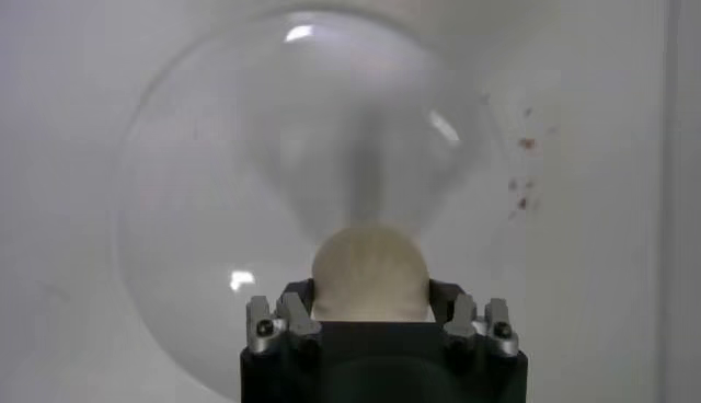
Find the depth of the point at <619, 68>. Looks like 33.8 centimetres.
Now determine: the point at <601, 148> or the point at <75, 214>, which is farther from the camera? That's the point at <601, 148>.
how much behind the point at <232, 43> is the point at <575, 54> Close to 6.0 centimetres.
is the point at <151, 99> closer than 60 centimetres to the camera yes
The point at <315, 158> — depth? I'd estimate 29.9 centimetres.
